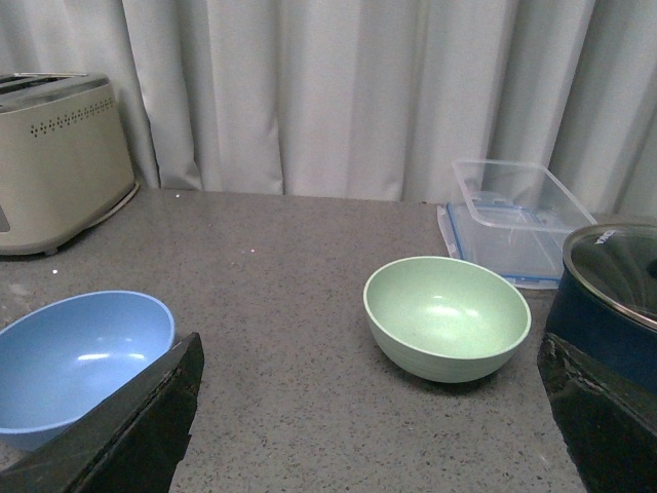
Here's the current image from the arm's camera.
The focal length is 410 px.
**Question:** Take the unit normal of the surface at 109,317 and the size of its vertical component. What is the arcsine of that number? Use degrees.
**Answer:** 19 degrees

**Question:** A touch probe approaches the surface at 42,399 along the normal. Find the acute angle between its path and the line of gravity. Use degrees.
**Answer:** 28 degrees

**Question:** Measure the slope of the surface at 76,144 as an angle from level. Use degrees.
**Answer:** 89 degrees

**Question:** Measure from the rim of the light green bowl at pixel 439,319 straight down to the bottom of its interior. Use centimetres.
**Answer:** 5 cm

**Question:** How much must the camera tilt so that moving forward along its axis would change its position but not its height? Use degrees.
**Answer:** 30 degrees

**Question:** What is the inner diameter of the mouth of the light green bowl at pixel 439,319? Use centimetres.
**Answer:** 13 cm

